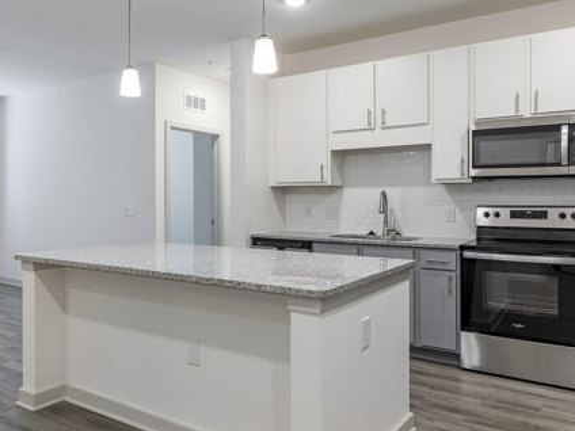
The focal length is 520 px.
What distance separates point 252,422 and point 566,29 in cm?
321

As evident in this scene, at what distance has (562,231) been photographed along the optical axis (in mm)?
3694

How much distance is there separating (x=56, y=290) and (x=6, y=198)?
4.78 metres

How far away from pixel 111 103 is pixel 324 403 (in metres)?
4.69

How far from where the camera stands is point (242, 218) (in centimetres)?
451

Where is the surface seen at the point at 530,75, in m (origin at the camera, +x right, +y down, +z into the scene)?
(1.66, -0.96, 3.60)

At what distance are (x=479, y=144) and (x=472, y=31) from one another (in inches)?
39.8

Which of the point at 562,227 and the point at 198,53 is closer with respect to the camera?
the point at 562,227

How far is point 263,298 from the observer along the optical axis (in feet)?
7.44

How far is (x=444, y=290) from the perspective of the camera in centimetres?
371

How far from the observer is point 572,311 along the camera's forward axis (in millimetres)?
3286

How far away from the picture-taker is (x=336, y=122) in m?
4.40

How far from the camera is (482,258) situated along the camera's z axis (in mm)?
3549

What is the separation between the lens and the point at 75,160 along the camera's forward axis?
6.03m

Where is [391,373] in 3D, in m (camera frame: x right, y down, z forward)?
(0.49, 0.74, 2.48)

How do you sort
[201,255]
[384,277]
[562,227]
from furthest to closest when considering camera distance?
[562,227] → [201,255] → [384,277]

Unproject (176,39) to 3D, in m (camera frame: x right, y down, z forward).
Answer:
(-0.98, -1.55, 4.51)

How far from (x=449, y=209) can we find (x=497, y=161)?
0.63 meters

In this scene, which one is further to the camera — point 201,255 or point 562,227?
point 562,227

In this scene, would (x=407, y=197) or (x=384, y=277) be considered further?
(x=407, y=197)

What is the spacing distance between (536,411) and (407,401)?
2.79 feet

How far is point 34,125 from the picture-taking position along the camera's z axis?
6.52 m

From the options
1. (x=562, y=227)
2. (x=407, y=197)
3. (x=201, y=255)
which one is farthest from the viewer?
(x=407, y=197)
